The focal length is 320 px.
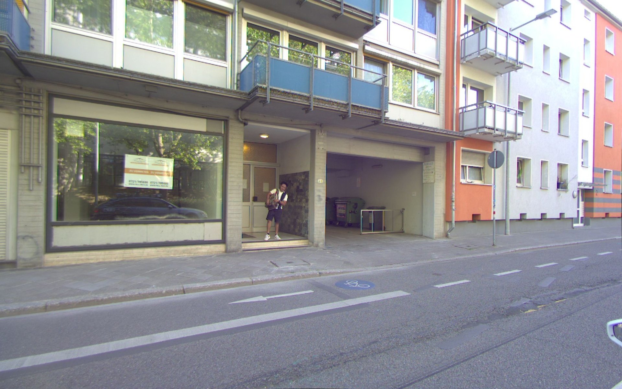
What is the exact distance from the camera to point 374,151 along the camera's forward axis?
37.1ft

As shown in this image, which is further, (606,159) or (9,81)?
(606,159)

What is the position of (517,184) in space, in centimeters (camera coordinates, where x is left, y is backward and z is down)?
(-949, -1482, -54)

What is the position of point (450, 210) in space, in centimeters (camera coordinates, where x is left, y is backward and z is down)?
(-519, -1211, 49)

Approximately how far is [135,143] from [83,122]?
5.57 metres

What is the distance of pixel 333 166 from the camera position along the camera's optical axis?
16.1m

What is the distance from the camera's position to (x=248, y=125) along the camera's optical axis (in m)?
9.05

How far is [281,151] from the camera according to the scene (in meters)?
11.3

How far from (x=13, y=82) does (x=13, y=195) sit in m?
2.07

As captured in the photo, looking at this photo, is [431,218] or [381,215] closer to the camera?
[431,218]

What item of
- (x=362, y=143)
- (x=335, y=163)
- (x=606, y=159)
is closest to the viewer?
(x=362, y=143)

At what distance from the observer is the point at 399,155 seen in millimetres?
11998

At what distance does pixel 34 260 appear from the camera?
20.6ft

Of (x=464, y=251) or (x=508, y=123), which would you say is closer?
(x=464, y=251)

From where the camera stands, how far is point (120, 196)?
19.0 m

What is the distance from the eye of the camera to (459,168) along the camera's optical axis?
43.7ft

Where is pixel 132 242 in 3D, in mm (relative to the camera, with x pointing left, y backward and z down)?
(4065, -7164, 996)

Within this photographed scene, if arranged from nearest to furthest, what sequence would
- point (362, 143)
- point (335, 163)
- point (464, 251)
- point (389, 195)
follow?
point (464, 251)
point (362, 143)
point (389, 195)
point (335, 163)

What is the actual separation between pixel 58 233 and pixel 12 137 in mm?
1956

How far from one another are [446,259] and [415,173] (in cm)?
534

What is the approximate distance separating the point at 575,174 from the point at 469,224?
973cm

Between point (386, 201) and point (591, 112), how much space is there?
14579 millimetres

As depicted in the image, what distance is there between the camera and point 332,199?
54.5 feet
